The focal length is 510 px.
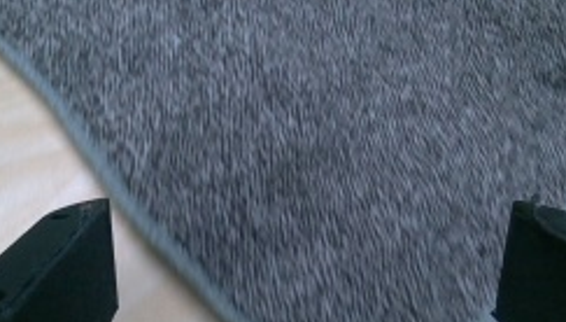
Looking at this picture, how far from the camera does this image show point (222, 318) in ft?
0.462

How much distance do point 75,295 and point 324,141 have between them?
11.7cm

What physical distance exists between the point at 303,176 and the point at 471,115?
75mm

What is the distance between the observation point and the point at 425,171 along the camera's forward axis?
0.181 m

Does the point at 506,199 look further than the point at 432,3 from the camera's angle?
No

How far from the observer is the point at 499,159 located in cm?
19.0

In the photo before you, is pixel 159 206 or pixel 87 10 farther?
pixel 87 10

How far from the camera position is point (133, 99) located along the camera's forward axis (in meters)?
0.177

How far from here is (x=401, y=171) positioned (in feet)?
0.589

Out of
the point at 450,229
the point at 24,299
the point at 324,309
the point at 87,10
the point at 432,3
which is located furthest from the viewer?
the point at 432,3

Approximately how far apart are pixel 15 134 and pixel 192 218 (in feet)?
0.214

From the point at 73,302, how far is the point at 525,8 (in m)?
0.233

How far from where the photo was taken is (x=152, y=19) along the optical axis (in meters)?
0.200

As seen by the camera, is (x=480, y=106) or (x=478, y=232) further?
(x=480, y=106)

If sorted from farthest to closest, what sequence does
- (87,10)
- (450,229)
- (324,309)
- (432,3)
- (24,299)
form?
(432,3), (87,10), (450,229), (324,309), (24,299)

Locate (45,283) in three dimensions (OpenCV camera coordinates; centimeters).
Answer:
(-3.4, 1.7, 6.9)

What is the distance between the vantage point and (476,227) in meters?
0.172

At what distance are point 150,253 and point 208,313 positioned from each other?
2.5 cm

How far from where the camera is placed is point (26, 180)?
153 millimetres

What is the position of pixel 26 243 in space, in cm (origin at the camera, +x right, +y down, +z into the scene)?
(-4.1, 1.3, 7.7)

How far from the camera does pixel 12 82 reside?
0.565 ft

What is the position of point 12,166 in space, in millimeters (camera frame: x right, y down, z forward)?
(-85, 2, 155)
